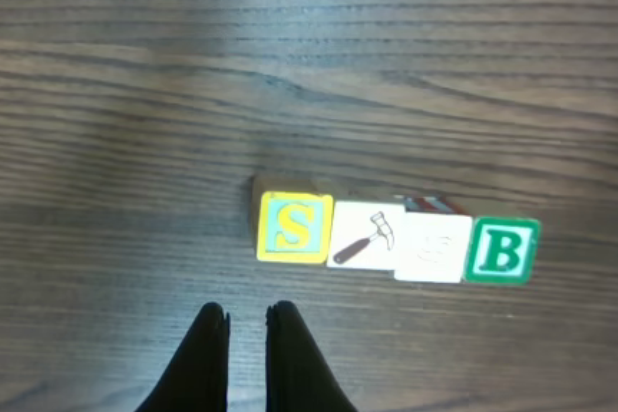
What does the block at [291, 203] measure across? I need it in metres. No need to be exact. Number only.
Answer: 0.03
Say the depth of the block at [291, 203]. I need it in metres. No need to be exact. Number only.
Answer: 0.19
